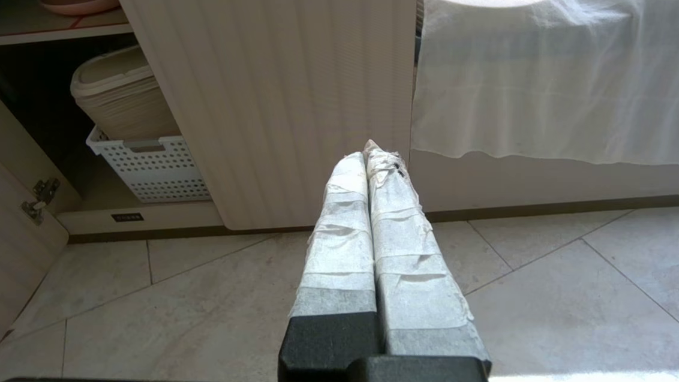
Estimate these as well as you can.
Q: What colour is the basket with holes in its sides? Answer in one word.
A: White
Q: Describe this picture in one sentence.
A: A gripper with fingers wrapped in pale tape points over a tiled floor towards a row of light cabinets, with an open cupboard holding a basket on the left and a sheer cloth hanging on the right.
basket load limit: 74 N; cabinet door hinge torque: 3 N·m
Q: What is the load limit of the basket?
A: The basket's load limit is 74 N.
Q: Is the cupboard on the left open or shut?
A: The cupboard on the left is open.
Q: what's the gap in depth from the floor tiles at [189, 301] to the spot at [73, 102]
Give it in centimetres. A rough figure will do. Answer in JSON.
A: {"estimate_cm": 29}
